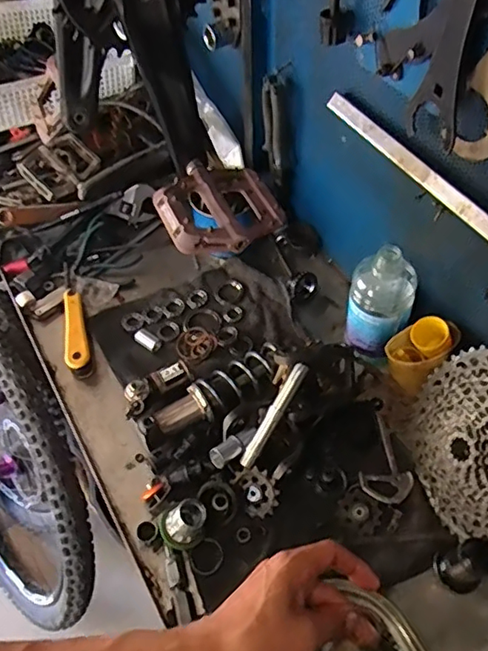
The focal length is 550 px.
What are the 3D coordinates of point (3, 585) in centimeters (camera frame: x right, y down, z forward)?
(-57.4, 62.0, 132.8)

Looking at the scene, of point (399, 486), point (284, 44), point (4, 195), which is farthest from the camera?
point (4, 195)

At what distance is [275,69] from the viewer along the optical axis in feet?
2.328

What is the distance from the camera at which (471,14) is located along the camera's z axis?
1.366 ft

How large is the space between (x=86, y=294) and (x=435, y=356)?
0.479 m

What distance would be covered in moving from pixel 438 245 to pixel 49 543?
1.173 m

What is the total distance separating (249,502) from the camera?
0.594 meters

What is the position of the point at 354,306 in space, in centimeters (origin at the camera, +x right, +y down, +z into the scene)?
(13.0, -2.2, 65.2)

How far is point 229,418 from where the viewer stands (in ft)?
2.057

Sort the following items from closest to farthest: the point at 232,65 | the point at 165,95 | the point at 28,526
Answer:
the point at 165,95 → the point at 232,65 → the point at 28,526

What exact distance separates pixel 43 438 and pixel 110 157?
0.480m

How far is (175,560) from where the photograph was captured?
0.562m

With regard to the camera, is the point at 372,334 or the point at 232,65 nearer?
the point at 372,334

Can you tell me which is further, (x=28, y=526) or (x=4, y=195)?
(x=28, y=526)

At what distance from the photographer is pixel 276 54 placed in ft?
2.305

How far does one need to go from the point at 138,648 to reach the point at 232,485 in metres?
0.231

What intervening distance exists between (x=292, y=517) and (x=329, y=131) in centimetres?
45.4

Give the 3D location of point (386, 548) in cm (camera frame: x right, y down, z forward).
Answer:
(14.7, 23.0, 57.5)

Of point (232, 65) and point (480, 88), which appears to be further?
point (232, 65)

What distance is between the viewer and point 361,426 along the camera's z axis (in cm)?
64.9

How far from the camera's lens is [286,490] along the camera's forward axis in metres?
0.598

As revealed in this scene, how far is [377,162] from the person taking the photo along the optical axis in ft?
2.090

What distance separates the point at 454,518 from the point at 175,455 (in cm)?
30.4
